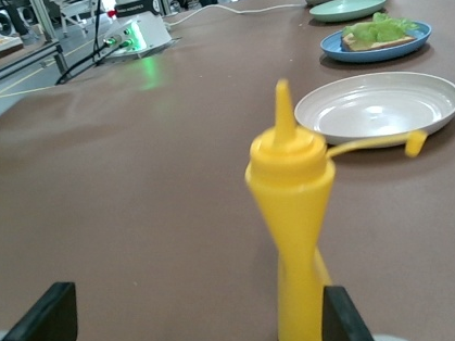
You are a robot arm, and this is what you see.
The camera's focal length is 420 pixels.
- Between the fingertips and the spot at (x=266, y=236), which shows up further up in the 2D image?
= the spot at (x=266, y=236)
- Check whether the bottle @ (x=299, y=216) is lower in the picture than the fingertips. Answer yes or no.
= no
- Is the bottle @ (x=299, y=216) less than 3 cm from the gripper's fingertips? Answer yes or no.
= no
